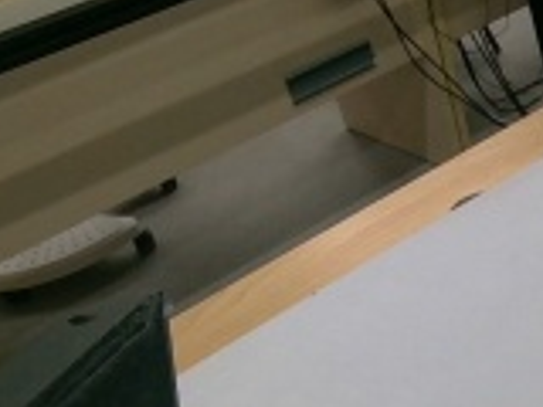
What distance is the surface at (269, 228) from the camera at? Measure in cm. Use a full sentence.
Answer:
The depth of the surface at (269, 228) is 192.6 cm.
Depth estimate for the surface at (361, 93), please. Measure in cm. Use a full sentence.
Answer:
Seen from the camera, the surface at (361, 93) lies at a depth of 208.4 cm.
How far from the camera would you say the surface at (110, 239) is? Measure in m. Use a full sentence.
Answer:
The distance from the camera to the surface at (110, 239) is 1.947 m.
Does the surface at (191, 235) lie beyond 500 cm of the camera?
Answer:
nope
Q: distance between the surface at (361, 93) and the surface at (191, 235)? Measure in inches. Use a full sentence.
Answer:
The distance from the surface at (361, 93) to the surface at (191, 235) is 23.8 in.
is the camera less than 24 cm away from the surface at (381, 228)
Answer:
nope
